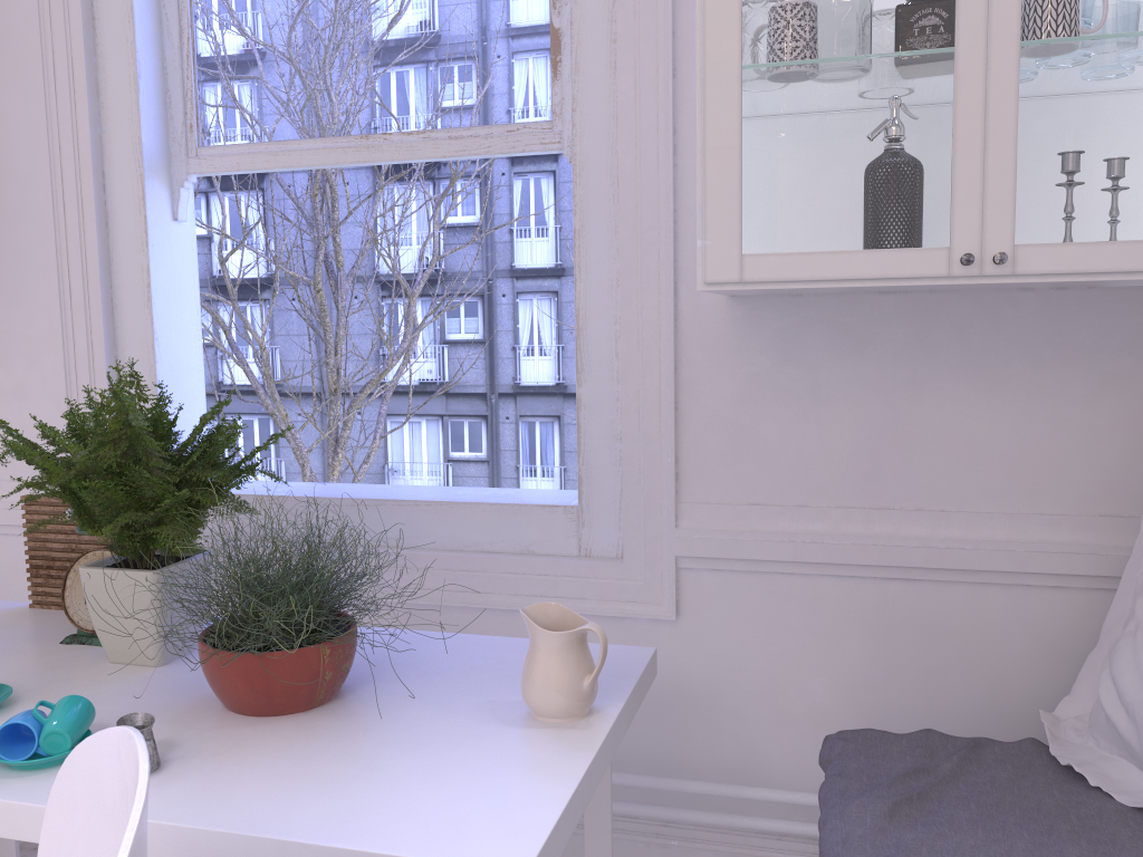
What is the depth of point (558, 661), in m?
1.397
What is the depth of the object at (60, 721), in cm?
133.5
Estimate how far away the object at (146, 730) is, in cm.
129.2
